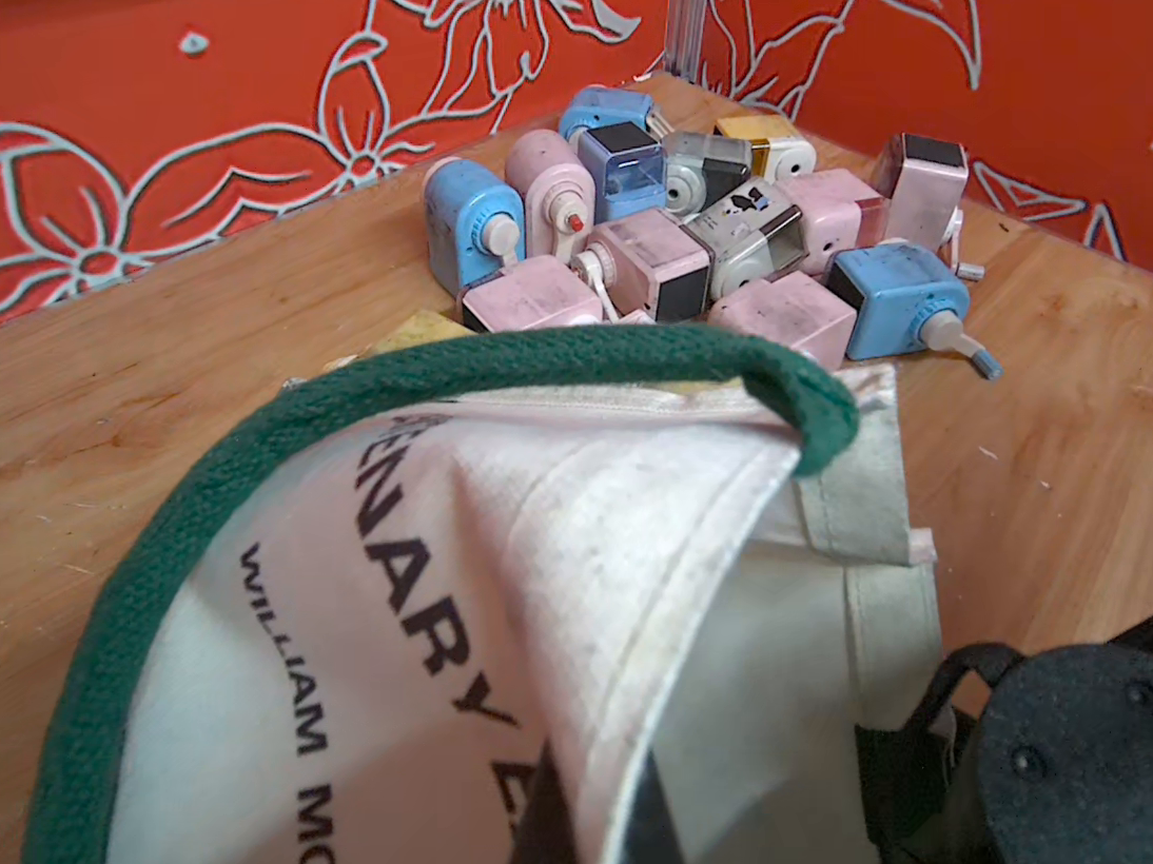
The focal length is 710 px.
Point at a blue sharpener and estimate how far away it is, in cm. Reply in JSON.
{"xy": [470, 197], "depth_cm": 48.4}
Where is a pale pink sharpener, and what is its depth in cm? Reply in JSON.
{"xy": [786, 311], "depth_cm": 45.4}
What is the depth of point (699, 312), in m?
0.507
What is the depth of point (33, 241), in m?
0.505
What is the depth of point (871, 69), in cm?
77.4
